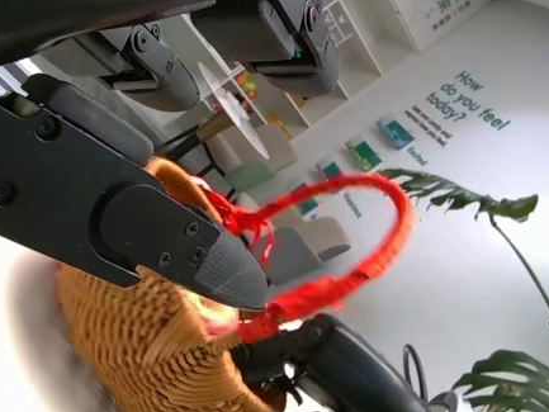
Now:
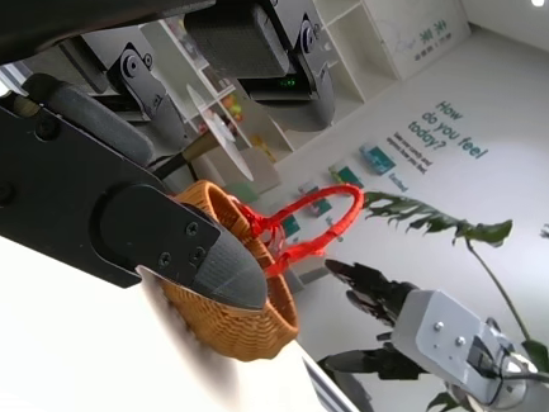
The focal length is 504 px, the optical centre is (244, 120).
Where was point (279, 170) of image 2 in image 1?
[295, 147]
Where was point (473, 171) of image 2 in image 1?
[495, 143]
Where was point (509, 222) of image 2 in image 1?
[534, 197]
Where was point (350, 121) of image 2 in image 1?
[366, 94]
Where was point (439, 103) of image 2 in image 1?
[458, 73]
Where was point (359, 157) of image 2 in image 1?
[376, 132]
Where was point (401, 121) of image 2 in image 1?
[419, 93]
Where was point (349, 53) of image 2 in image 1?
[364, 25]
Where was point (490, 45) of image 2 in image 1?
[511, 11]
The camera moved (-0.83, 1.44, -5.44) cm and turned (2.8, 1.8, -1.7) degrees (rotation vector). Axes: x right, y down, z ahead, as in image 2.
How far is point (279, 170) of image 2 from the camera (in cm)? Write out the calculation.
In image 1: (295, 147)
Lens distortion: small
Corrected for the turn = (295, 147) rotated by (-2.8, -1.8, 1.7) degrees = (278, 173)
Disparity in y = 173 − 170 = 3 px, too small to triangulate
Depth ≈ 417.3 cm
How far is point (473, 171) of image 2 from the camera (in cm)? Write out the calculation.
In image 1: (495, 143)
Lens distortion: small
Corrected for the turn = (495, 143) rotated by (-2.8, -1.8, 1.7) degrees = (475, 174)
Disparity in y = 174 − 171 = 3 px, too small to triangulate
Depth ≈ 319.2 cm
